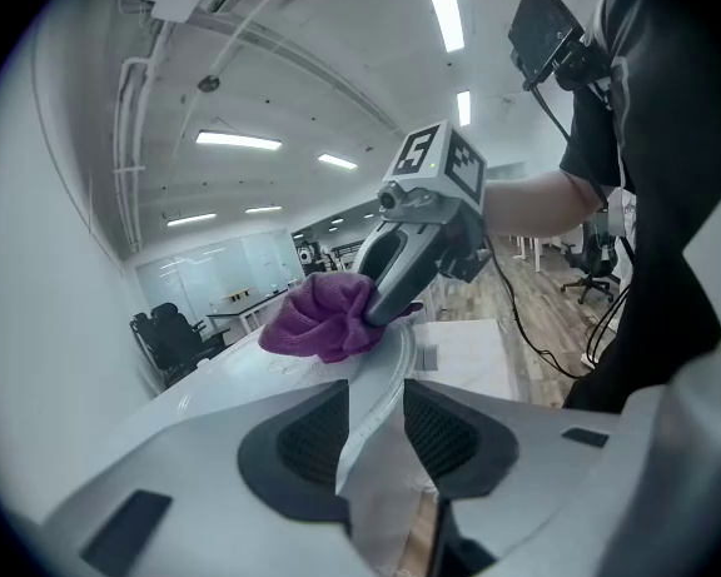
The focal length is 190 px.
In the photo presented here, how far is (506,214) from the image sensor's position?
0.19 meters

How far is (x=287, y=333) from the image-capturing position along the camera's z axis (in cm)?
14.8

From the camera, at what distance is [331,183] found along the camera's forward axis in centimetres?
554.0

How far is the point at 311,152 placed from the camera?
4.04 m

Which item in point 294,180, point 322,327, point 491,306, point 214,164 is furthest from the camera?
point 294,180

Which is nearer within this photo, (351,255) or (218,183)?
(218,183)

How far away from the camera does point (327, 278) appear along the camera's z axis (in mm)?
154

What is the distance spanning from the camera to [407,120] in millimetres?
3133

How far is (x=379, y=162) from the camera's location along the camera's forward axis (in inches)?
195.04

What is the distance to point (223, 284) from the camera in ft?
16.17

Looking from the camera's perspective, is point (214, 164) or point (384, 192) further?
point (214, 164)

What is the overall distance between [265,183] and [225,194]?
121.9 centimetres

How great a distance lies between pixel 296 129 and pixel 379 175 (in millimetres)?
2816

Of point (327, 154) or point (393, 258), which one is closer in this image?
point (393, 258)

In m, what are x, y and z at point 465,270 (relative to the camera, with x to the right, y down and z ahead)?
(0.116, -0.020, 0.192)

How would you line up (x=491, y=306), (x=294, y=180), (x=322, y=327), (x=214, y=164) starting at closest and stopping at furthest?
(x=322, y=327) → (x=491, y=306) → (x=214, y=164) → (x=294, y=180)

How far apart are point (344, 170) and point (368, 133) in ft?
5.37

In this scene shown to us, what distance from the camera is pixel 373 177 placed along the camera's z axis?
5159mm

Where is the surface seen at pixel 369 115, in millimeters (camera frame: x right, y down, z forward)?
(138, -3475, 3006)

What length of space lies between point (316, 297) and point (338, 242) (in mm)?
6261

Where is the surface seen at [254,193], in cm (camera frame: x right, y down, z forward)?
(-330.7, -295.1, 513.5)

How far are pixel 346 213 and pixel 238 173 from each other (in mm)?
3260

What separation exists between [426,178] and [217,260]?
6.38m
